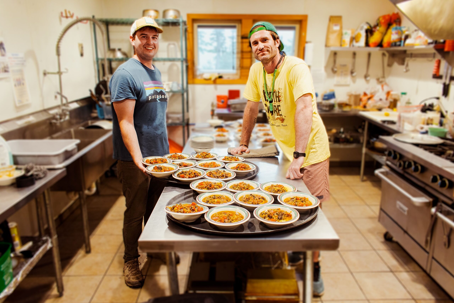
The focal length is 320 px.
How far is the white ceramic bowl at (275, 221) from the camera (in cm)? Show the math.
Edges: (253, 214), (299, 214)
True size ≈ 14.5 cm
Size in the image = 299 - 253 = 46 px
Distance = focal length * true size / size in the image = 320 * 14.5 / 46 = 100.9 cm
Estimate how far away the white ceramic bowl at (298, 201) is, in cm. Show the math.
Edges: (278, 195), (317, 206)
True size ≈ 14.1 cm
Size in the image = sqrt((317 - 278)^2 + (206 - 195)^2) = 41 px
Distance = focal length * true size / size in the image = 320 * 14.1 / 41 = 110.0 cm
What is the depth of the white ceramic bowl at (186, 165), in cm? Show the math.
Edges: (172, 163), (196, 161)
True size ≈ 9.5 cm
Size in the image = sqrt((196 - 172)^2 + (163 - 161)^2) = 24 px
Distance = focal length * true size / size in the image = 320 * 9.5 / 24 = 126.7 cm
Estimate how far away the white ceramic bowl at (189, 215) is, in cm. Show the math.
Edges: (166, 212), (208, 208)
True size ≈ 12.8 cm
Size in the image = sqrt((208 - 166)^2 + (212 - 208)^2) = 42 px
Distance = focal length * true size / size in the image = 320 * 12.8 / 42 = 97.5 cm
